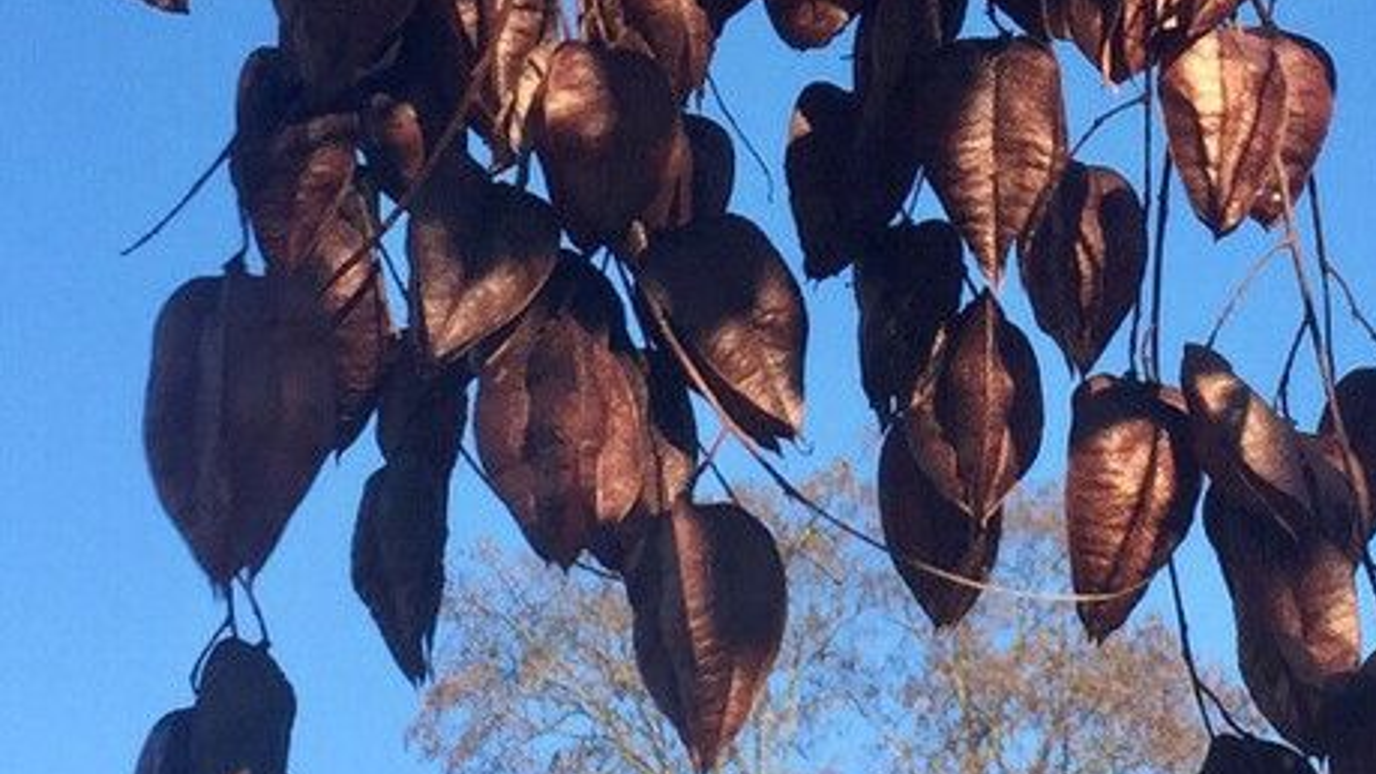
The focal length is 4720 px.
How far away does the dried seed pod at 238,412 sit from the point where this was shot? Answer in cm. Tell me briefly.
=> The dried seed pod at 238,412 sits 73.3 cm from the camera.
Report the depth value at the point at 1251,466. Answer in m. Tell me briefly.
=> In this image, the depth of the point at 1251,466 is roughly 0.757 m.
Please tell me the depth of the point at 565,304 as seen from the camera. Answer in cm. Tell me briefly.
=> The z-distance from the camera to the point at 565,304 is 76.8 cm.
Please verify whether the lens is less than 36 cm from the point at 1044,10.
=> Nope
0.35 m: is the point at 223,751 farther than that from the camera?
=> Yep
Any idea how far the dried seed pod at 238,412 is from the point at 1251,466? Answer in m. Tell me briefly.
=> From the dried seed pod at 238,412 to the point at 1251,466 it is 0.161 m.
